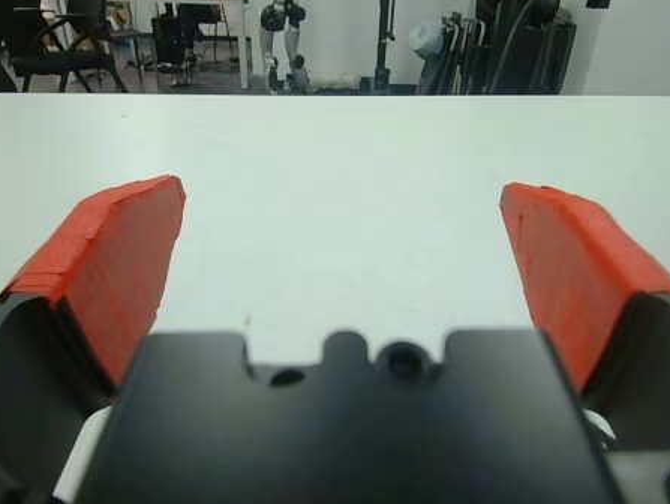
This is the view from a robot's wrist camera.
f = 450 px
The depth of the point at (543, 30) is 170.1 cm.
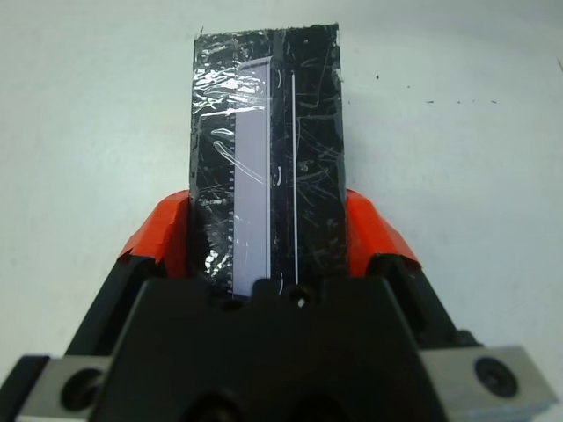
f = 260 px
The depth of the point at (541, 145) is 13.3 cm.
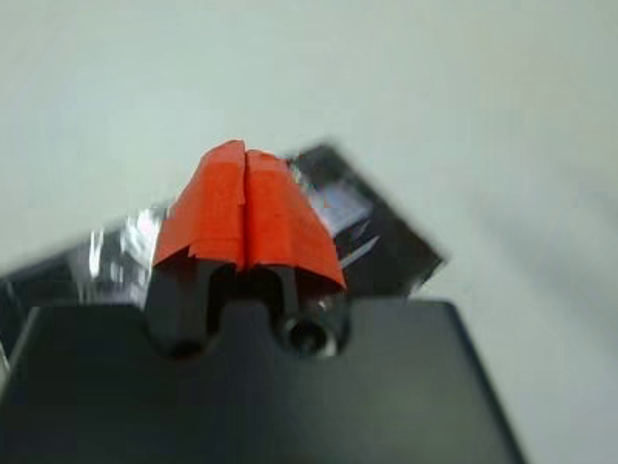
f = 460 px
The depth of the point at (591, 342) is 20.1 cm.
